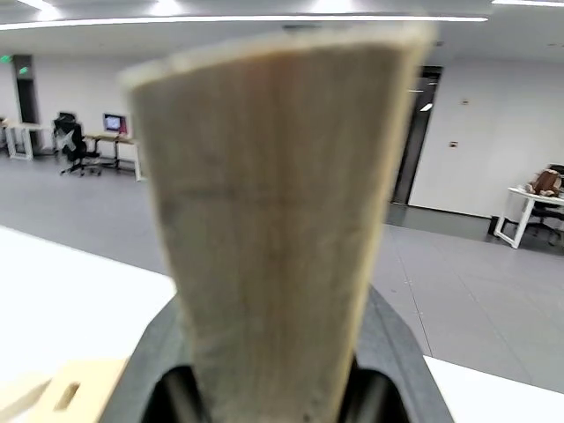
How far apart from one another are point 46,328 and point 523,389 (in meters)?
0.665

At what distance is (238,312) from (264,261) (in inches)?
0.51

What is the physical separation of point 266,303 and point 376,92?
41 millimetres

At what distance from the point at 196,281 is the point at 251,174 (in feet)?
0.077

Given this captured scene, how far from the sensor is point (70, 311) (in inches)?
16.10

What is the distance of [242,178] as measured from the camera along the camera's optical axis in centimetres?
4.4

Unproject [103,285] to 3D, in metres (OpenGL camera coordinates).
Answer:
(-0.319, -0.104, -0.483)

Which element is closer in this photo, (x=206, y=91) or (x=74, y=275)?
(x=206, y=91)

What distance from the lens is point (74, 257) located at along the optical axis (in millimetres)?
567

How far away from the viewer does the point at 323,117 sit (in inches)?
1.63

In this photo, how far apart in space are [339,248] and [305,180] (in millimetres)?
14

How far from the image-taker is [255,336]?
56 millimetres

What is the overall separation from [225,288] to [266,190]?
21 millimetres

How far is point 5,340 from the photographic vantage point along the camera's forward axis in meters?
0.337

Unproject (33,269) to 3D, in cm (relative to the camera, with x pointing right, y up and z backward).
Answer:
(-46.8, -7.8, -50.4)

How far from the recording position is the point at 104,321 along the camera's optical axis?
39.9cm

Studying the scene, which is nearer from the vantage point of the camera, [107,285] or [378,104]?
[378,104]

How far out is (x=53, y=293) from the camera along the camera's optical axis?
0.443 meters

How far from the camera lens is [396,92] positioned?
40 mm

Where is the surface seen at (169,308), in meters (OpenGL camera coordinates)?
(-0.029, -0.021, -0.070)

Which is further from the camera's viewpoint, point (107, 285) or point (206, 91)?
point (107, 285)
